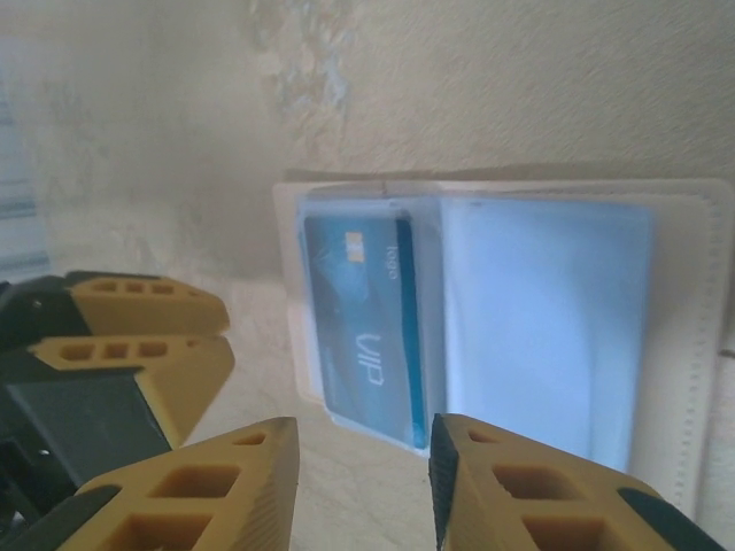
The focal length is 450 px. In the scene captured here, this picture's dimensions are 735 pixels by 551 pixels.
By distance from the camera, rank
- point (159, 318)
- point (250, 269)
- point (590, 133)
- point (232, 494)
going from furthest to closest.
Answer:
1. point (250, 269)
2. point (159, 318)
3. point (590, 133)
4. point (232, 494)

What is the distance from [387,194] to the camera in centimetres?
16.7

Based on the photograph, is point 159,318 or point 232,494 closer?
point 232,494

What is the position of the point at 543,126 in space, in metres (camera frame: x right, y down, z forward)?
(0.049, -0.040, 0.124)

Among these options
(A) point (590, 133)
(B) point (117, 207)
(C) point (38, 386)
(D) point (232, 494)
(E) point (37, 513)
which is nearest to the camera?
(D) point (232, 494)

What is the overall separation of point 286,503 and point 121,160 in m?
0.326

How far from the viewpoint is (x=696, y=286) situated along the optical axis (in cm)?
10.8

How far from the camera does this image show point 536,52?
12.0 centimetres

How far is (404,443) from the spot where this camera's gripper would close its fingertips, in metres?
0.088

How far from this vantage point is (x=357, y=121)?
0.169m

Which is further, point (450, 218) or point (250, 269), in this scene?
point (250, 269)

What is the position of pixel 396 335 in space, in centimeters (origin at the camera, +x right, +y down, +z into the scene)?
(1.2, 2.3, 16.6)

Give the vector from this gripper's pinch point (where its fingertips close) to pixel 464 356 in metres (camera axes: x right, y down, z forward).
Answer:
(0.033, -0.005, 0.061)

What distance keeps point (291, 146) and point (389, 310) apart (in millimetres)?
87

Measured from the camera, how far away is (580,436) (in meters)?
0.134

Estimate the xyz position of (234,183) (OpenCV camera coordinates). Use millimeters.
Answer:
(-68, -47, 235)

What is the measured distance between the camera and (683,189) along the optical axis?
10.6 centimetres

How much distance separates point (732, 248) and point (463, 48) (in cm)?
8.8

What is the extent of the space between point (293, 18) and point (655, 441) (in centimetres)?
19.1

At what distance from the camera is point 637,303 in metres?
0.115

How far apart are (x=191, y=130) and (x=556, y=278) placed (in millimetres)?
213

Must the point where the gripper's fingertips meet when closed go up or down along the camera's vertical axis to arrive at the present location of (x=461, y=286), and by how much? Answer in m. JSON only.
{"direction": "up", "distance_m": 0.029}

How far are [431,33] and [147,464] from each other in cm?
13.7

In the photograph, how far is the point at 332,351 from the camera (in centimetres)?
19.6

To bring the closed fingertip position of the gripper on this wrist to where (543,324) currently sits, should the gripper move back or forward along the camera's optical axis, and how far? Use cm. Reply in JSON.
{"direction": "forward", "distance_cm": 4.0}

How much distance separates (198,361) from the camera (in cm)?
16.6

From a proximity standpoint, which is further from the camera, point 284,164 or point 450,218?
point 284,164
